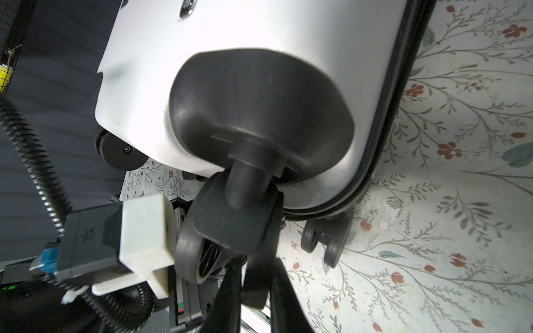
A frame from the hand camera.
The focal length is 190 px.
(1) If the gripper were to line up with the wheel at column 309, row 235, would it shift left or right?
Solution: Right
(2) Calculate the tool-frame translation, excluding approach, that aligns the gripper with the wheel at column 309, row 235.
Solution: Right by 6.1 cm, down by 7.5 cm
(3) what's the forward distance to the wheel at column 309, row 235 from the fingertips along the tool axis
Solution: 9.1 cm
